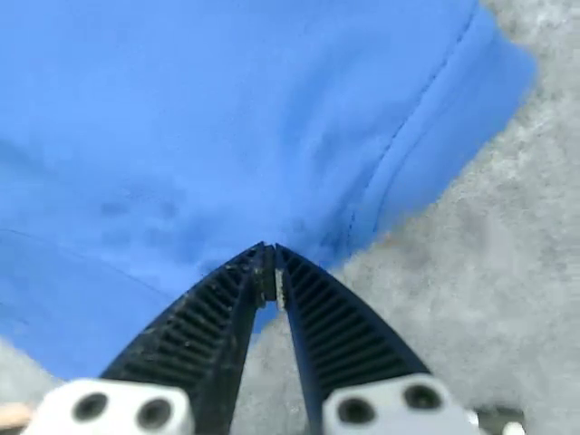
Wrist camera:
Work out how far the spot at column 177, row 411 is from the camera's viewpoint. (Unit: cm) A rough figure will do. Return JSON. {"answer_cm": 7}
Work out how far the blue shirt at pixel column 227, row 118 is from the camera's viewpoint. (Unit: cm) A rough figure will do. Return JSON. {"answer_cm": 14}
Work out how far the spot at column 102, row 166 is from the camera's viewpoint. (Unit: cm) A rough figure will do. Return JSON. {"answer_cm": 16}
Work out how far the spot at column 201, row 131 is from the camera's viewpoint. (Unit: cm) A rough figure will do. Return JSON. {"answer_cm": 15}
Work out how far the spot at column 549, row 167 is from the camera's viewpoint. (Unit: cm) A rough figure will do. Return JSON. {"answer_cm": 14}
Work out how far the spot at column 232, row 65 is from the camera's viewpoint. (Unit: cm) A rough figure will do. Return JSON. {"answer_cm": 13}
